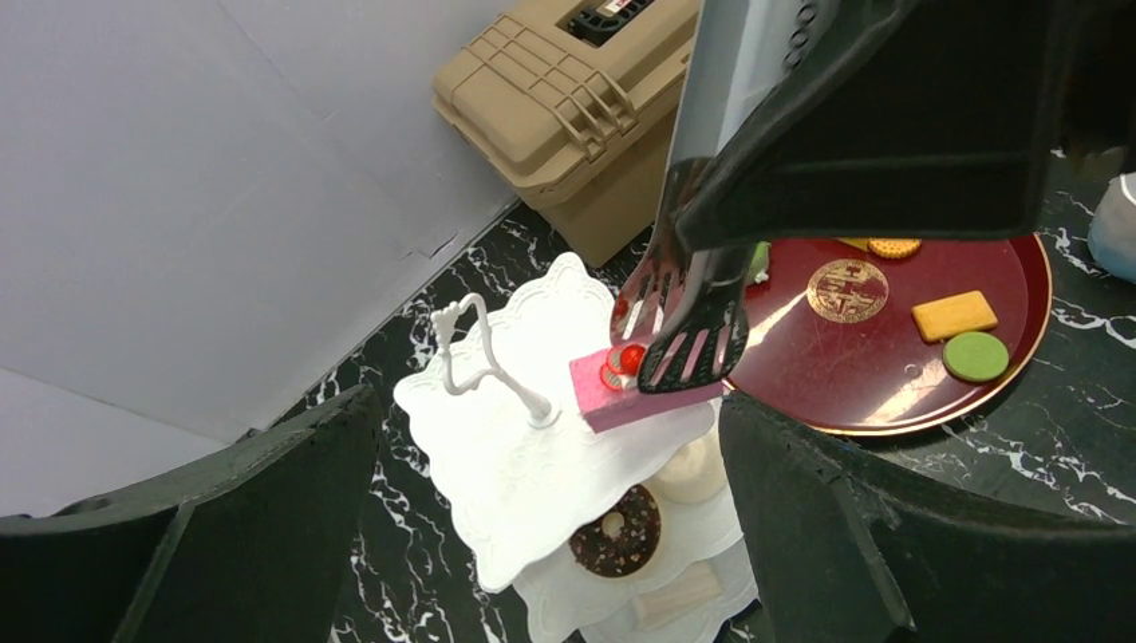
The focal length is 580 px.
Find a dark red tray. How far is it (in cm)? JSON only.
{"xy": [841, 367], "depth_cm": 52.3}
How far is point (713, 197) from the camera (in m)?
0.155
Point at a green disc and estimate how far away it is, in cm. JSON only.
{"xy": [975, 355], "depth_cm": 47.6}
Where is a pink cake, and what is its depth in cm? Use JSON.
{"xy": [612, 409], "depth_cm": 26.8}
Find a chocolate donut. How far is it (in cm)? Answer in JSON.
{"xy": [612, 543], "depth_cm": 37.9}
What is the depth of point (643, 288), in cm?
24.6
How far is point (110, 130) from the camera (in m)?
0.536
